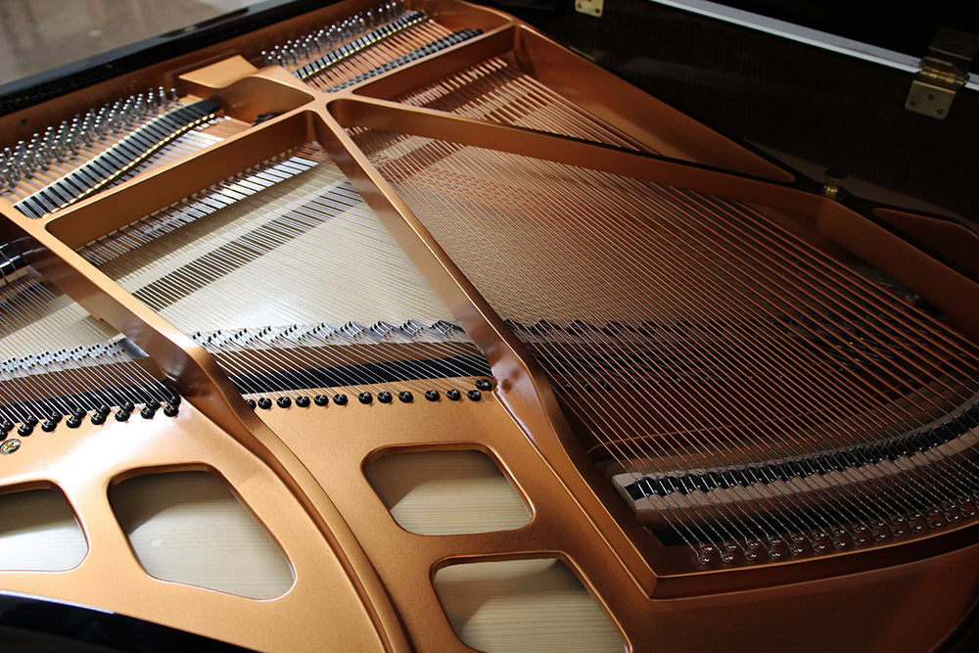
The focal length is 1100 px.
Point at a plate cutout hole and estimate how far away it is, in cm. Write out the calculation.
Pixel: (199, 535)
Opposite edges: (113, 488), (291, 585)
Apparent size = √((291 − 113)² + (585 − 488)²) = 203 px
True size ≈ 20.0 cm
Depth = focal length × true size ÷ apparent size = 1100 × 20.0 ÷ 203 = 108.4 cm
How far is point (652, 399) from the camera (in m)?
1.200
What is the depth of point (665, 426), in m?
1.179
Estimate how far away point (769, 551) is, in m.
1.060
